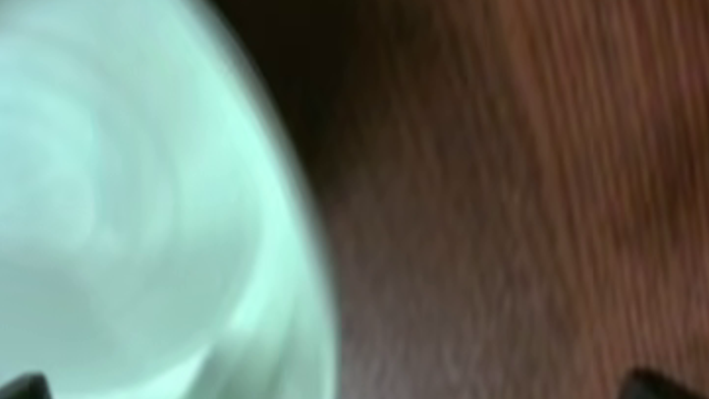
Estimate the distance between the camera and point <513, 246>.
=> roughly 4.4 inches
Estimate the distance between the camera and point <546, 122>.
=> roughly 4.0 inches
Estimate the distance between the camera and point <678, 171>.
=> roughly 4.1 inches
Estimate the distance between the camera and point <615, 270>.
=> roughly 4.4 inches
Estimate the distance between the camera and point <18, 61>.
=> roughly 4.1 inches
Estimate the distance between the camera and point <275, 24>.
=> roughly 3.9 inches
how far away is point <272, 6> from the camera in this shot
=> roughly 3.9 inches
Roughly how far is point <275, 24> from point <546, 122> in the actual scene?
=> roughly 1.8 inches
